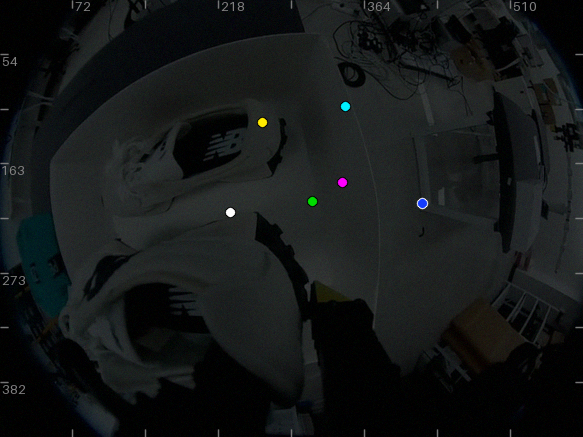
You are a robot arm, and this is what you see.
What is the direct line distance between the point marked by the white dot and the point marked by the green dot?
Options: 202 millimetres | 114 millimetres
114 millimetres
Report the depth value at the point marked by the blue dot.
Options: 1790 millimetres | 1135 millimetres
1135 millimetres
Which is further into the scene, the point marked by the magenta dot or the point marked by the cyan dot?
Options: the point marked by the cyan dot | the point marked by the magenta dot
the point marked by the magenta dot
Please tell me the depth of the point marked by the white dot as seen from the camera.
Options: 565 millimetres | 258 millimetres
258 millimetres
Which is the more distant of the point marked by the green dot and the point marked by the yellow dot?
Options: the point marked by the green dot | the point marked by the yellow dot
the point marked by the green dot
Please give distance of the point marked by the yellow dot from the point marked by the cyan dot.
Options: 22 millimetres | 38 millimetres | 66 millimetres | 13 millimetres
66 millimetres
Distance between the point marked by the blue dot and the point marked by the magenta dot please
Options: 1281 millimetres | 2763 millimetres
1281 millimetres
